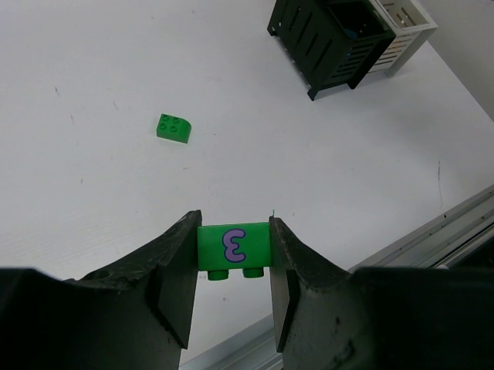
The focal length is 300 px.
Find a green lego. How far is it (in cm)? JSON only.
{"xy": [172, 127], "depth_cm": 45.4}
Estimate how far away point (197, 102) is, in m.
0.50
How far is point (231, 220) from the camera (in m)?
0.44
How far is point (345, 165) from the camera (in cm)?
52.4
